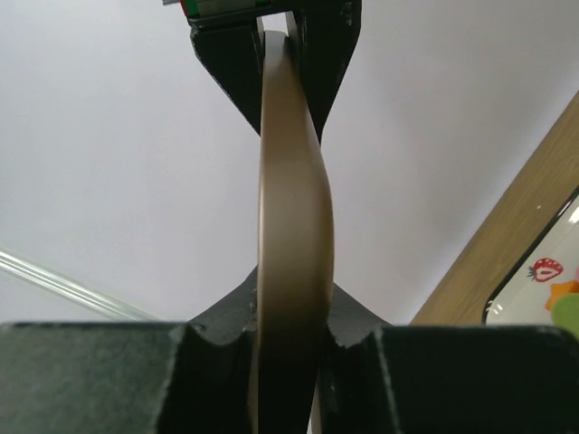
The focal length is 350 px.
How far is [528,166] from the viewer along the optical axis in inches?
20.99

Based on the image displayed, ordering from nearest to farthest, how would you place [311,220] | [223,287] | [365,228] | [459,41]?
1. [311,220]
2. [459,41]
3. [365,228]
4. [223,287]

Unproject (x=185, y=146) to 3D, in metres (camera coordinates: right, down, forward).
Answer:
(-0.198, -0.136, 0.648)

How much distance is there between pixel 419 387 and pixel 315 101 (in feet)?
0.450

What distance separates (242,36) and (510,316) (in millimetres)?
447

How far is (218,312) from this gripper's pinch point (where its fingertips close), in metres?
0.065

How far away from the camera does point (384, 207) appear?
0.637 meters

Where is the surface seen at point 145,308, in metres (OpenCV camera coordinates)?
(-0.343, 0.207, 0.819)

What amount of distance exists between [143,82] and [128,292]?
18.39 inches

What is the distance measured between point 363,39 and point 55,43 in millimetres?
530

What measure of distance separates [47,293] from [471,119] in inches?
38.69

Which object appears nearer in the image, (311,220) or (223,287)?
(311,220)

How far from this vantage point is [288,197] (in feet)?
0.236

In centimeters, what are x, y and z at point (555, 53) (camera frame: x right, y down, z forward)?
(38.4, -24.2, 51.2)

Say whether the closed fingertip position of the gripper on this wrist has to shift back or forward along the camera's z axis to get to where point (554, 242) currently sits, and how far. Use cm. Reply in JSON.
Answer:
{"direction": "forward", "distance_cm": 26.0}

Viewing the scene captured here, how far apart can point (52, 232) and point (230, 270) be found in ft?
1.349

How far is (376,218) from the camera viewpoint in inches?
25.44

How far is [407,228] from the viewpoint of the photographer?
0.643 metres

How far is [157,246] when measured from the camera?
74.5 cm

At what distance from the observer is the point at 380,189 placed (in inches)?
24.64

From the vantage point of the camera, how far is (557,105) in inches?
20.84

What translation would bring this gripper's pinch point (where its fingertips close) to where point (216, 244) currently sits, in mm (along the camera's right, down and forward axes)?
(-153, 33, 570)

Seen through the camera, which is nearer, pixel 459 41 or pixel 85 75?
pixel 459 41

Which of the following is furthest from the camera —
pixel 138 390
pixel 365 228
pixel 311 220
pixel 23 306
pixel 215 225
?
pixel 23 306

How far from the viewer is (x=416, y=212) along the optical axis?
629 millimetres

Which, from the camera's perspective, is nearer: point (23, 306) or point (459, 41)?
point (459, 41)

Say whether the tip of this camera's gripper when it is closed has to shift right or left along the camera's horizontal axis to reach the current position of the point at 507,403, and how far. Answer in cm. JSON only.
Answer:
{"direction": "right", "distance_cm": 2.0}
